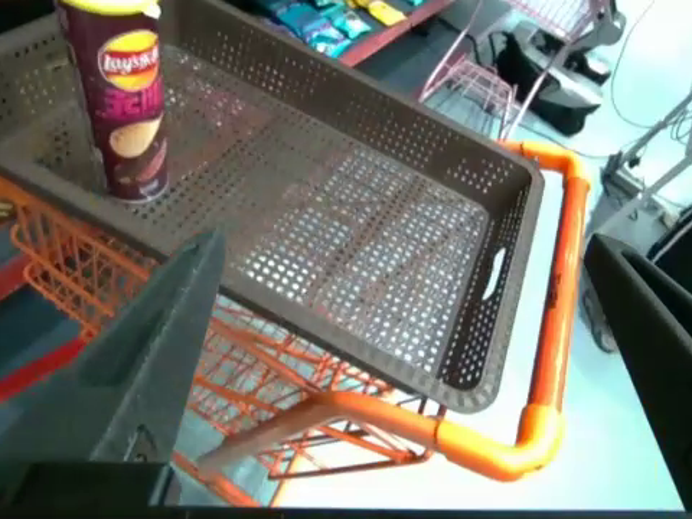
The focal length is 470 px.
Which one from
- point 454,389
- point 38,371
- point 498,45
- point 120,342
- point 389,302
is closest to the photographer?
point 120,342

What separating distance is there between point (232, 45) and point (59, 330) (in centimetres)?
72.3

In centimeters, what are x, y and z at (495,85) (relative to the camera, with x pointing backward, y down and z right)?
(-199.2, -74.4, 64.7)

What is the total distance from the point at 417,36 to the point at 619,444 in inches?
66.79

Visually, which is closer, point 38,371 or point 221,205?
point 221,205

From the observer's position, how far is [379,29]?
1251 millimetres

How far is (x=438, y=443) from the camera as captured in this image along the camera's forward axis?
1.055ft

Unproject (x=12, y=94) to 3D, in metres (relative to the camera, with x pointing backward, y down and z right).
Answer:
(-0.458, -0.152, -0.305)

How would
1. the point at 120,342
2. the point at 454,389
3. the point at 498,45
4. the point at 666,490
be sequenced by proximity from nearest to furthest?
the point at 120,342 < the point at 454,389 < the point at 666,490 < the point at 498,45

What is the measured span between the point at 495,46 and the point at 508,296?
214.9 cm

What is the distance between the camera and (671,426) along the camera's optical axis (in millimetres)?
84

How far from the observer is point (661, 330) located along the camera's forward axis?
87 millimetres

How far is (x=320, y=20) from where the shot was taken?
1159 mm

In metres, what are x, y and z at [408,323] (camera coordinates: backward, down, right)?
(-0.463, 0.064, 0.064)

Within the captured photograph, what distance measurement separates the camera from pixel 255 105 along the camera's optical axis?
0.58 metres

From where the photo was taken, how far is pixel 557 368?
0.35 metres

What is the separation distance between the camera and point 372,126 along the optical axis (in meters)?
0.58

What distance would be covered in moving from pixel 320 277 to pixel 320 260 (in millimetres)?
20

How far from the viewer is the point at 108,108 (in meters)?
0.38

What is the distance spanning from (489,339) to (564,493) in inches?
39.72

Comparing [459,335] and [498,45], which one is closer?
[459,335]

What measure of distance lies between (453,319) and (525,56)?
1889 millimetres

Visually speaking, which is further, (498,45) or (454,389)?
(498,45)
